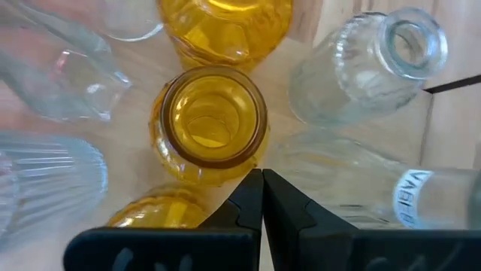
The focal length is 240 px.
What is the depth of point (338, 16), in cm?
27.1
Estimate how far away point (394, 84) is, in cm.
11.9
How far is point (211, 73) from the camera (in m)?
0.109
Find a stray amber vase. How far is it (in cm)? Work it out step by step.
Pixel: (209, 125)
Endpoints: (187, 71), (231, 179)
Size in the image = √((231 - 187)² + (179 - 71)²) = 117 px
Actual size ≈ 5.2 cm
Depth = focal length × actual size / size in the image = 240 × 5.2 / 117 = 10.7 cm
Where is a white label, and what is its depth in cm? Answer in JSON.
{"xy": [415, 178], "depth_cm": 8.4}
